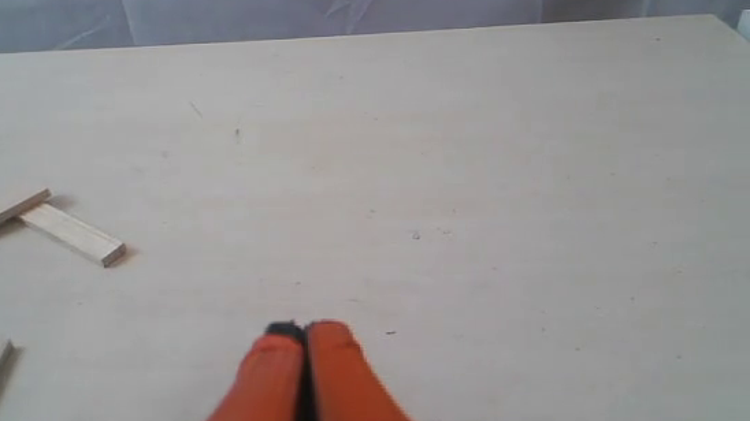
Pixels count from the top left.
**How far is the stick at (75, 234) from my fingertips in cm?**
33.7

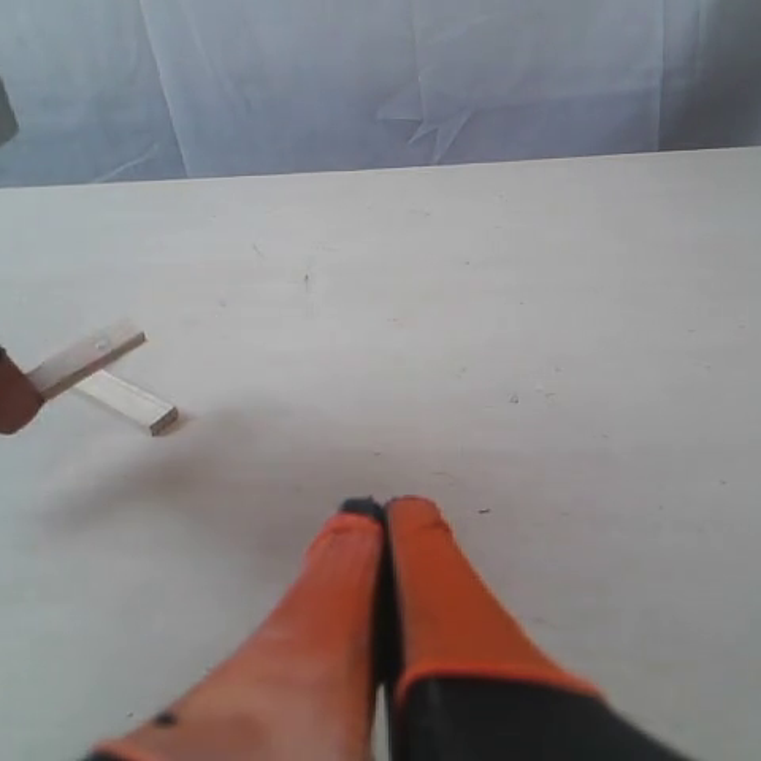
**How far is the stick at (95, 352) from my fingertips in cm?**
28.6

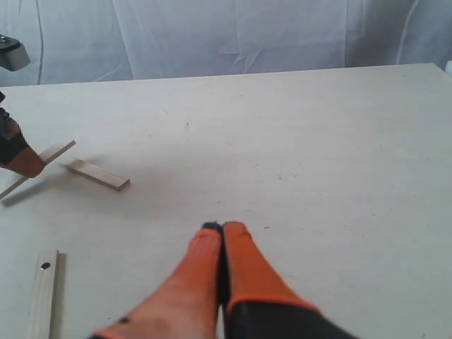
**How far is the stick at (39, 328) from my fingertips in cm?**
24.1

